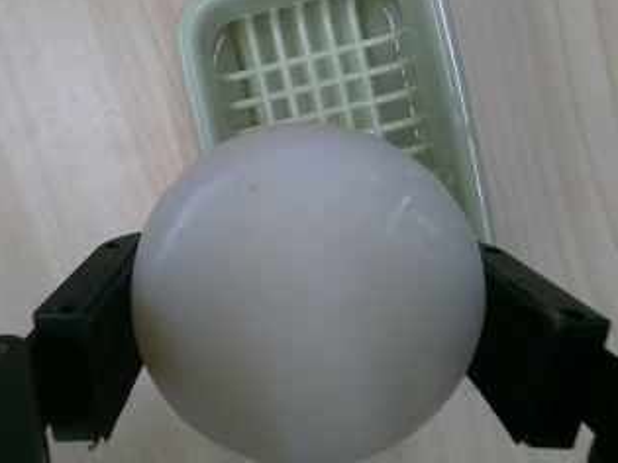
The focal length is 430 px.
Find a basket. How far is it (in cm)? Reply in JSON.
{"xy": [318, 59], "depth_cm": 14.4}
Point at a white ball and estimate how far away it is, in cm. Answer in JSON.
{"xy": [309, 287], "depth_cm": 7.0}
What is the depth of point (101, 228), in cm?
16.9
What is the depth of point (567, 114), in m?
0.160
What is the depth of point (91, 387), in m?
0.068
